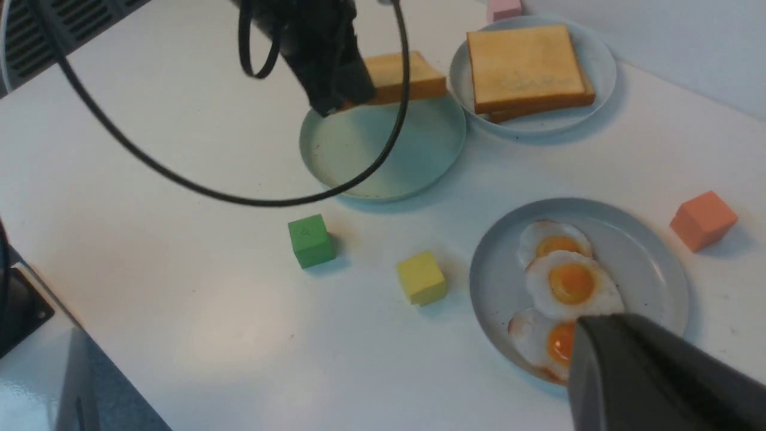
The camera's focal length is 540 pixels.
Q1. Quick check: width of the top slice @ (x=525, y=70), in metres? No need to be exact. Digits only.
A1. 0.11

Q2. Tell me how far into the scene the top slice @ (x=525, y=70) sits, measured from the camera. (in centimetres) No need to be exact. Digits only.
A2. 60

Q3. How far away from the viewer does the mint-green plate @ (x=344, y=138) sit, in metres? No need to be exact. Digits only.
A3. 0.62

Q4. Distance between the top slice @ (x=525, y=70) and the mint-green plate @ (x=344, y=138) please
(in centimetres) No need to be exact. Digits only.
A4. 21

